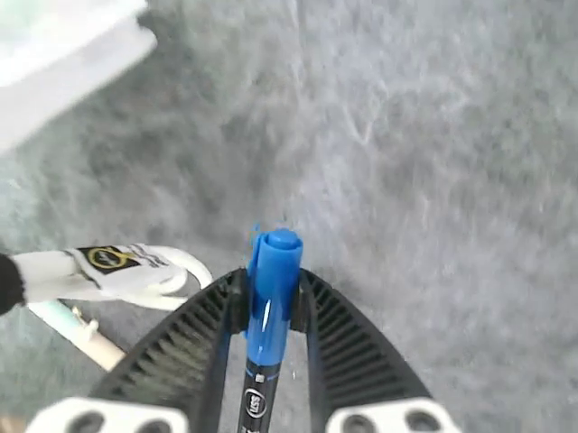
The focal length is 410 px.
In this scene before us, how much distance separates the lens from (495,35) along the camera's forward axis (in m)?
0.195

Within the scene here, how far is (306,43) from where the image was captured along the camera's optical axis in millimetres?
201

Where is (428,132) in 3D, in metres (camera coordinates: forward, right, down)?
(0.202, 0.064, -0.042)

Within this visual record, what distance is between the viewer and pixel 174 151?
21.1cm

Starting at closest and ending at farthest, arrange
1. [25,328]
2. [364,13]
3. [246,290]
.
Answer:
[246,290], [364,13], [25,328]

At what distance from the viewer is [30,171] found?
21.7 cm

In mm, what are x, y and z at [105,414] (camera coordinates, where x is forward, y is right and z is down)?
(73, -35, 36)

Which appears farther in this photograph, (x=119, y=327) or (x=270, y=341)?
(x=119, y=327)

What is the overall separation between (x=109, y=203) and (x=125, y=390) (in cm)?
15.8

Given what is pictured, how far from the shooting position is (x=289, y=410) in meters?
0.226

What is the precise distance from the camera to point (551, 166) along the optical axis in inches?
7.86

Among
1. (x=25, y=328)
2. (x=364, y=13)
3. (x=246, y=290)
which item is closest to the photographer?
(x=246, y=290)

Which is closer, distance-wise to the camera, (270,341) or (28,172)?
(270,341)

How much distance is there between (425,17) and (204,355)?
184 millimetres

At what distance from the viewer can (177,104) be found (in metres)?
0.208

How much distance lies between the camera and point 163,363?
0.290 feet

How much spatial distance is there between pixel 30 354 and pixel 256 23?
8.80 inches

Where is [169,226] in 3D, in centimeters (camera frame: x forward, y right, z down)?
(21.7, -6.9, 0.5)

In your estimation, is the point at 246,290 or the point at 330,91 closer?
the point at 246,290

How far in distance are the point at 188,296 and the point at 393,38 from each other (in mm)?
169

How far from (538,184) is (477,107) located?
0.049 m

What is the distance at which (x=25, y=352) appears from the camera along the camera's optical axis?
9.27 inches
